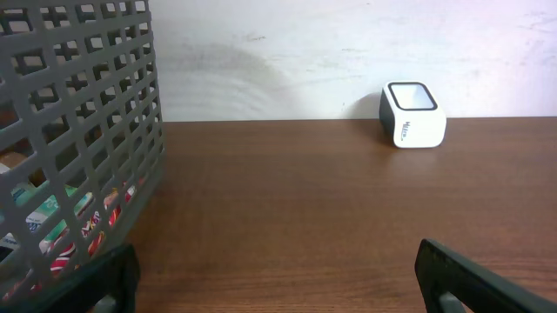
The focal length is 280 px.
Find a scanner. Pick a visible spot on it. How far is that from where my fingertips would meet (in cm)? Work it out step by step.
Where the fingertips would meet: at (276, 257), depth ≈ 9.5 cm
Scanner: at (412, 115), depth ≈ 48.9 cm
Ahead = object depth - fingertip depth = 48.9 - 9.5 = 39.4 cm
Right of the fingertips ≈ 23.3 cm
Down from the fingertips ≈ -10.7 cm
Total distance = √(ahead² + right² + down²) = √(39.4² + 23.3² + (-10.7)²) = 47.0 cm
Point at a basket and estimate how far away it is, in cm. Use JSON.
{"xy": [78, 130], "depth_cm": 22.1}
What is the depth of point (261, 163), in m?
0.471
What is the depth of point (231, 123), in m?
0.618
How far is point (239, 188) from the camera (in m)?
0.413
